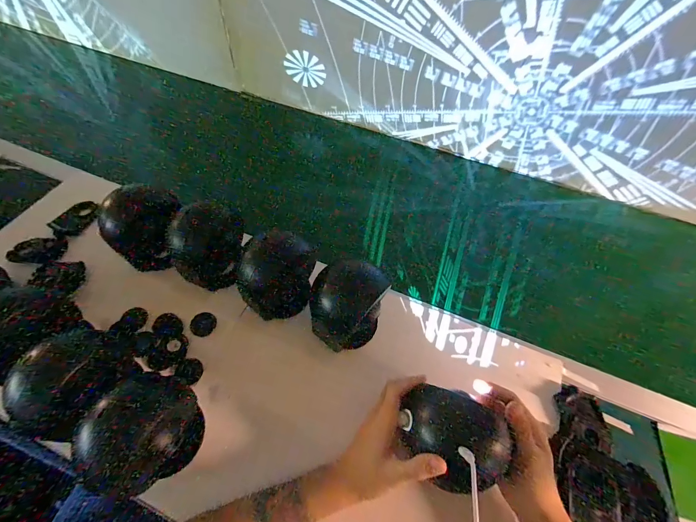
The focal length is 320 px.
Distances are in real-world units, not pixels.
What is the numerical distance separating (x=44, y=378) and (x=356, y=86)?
73.5 centimetres

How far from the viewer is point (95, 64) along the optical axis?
100.8 cm

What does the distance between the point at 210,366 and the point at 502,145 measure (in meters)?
0.71

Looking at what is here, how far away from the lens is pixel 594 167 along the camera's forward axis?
2.156 feet

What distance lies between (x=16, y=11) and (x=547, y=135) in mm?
1582

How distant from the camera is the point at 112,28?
841 millimetres

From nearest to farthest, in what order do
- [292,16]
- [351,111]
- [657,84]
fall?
1. [657,84]
2. [292,16]
3. [351,111]

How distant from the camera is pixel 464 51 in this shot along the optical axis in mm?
585

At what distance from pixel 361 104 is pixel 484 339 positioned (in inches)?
22.64

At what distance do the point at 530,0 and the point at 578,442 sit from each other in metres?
0.66

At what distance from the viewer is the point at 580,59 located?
532mm

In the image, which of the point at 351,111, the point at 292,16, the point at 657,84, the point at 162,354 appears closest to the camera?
the point at 162,354

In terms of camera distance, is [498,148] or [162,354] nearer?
[162,354]

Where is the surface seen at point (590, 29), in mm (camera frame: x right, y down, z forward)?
(380, -365, 499)

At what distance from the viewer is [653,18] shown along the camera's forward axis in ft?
1.53

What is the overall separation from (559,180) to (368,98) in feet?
1.53

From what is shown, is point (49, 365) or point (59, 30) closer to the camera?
point (49, 365)

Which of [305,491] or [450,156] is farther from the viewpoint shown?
[450,156]

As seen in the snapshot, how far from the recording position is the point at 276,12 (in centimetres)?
65.1

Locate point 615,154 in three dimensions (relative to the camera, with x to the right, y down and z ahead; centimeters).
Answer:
(51.8, -20.7, 62.3)

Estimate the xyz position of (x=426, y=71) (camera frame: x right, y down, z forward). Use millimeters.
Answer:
(157, -382, 633)

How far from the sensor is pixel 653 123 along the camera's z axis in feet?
1.85

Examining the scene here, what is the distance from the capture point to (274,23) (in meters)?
0.67
